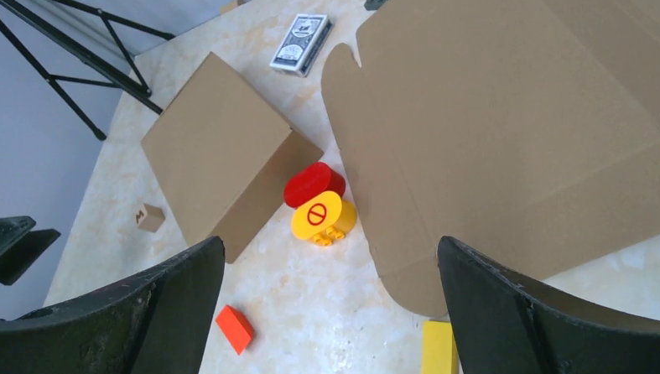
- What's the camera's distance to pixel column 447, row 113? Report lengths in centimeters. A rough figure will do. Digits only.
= 36
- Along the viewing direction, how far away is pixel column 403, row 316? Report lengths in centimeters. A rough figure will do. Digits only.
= 31
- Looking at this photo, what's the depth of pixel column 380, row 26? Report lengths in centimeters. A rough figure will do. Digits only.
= 46
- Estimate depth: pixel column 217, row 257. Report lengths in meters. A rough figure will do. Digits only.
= 0.14
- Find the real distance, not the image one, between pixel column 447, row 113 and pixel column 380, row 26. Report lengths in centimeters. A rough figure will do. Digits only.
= 17
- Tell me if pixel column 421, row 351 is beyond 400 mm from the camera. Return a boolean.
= false
